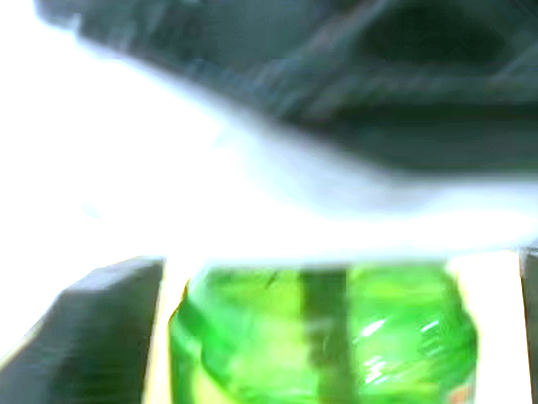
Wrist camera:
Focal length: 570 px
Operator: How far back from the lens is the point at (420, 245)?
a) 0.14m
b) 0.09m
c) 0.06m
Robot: c
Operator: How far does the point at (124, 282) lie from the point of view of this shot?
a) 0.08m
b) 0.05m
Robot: a
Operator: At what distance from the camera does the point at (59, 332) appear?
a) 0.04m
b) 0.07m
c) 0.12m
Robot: b
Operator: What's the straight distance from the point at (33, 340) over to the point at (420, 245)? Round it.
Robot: 0.05m.
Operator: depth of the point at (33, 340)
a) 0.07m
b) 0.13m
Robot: a
